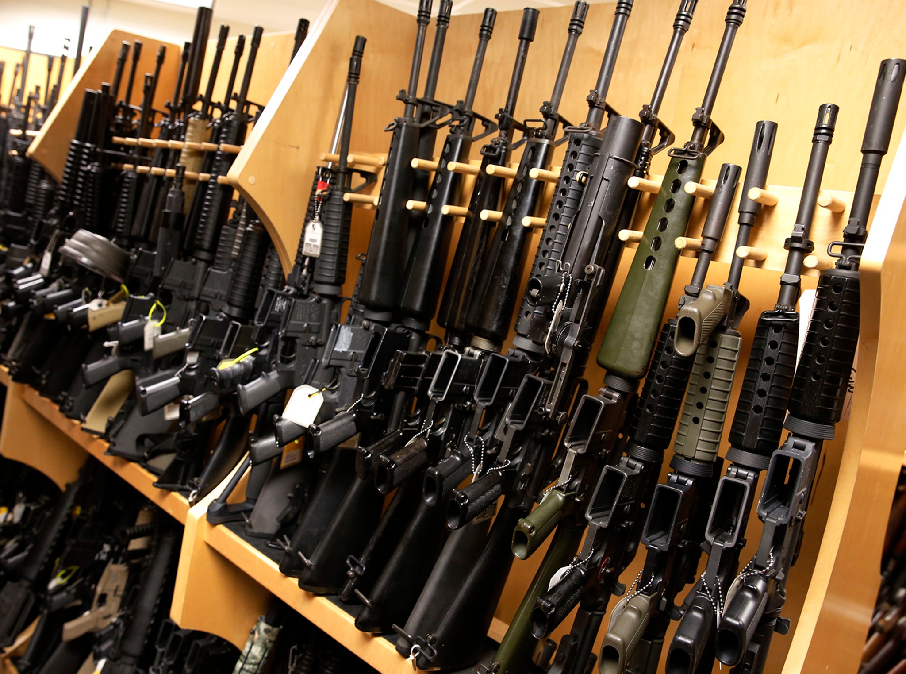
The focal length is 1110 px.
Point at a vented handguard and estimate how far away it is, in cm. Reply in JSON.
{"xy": [827, 350], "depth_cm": 124.3}
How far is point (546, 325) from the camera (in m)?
1.530
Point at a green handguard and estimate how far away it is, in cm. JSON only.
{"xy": [650, 275], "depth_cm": 145.6}
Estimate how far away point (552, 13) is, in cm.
191.3
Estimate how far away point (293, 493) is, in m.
1.890
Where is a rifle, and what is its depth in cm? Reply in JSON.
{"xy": [415, 313], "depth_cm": 180.9}
